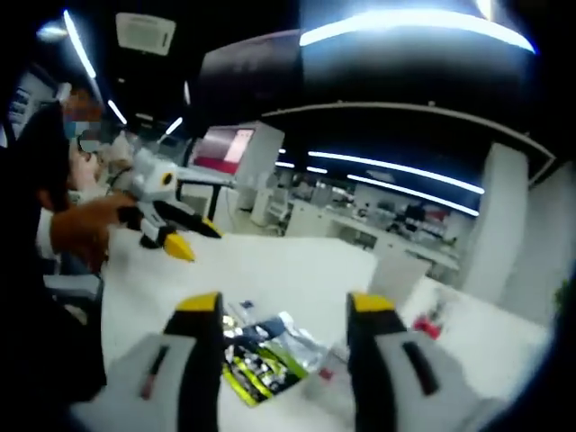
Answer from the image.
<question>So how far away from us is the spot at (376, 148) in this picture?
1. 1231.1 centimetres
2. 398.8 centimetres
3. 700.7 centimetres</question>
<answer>2</answer>
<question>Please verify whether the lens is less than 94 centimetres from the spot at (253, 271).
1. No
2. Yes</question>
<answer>2</answer>
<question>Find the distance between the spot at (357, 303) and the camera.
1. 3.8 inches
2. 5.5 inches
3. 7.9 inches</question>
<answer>1</answer>
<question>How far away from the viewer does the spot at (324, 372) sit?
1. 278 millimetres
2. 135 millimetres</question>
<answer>2</answer>
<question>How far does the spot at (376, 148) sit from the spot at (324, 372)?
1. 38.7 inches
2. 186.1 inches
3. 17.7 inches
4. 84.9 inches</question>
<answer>2</answer>
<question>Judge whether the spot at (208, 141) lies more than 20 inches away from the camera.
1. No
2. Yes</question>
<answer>2</answer>
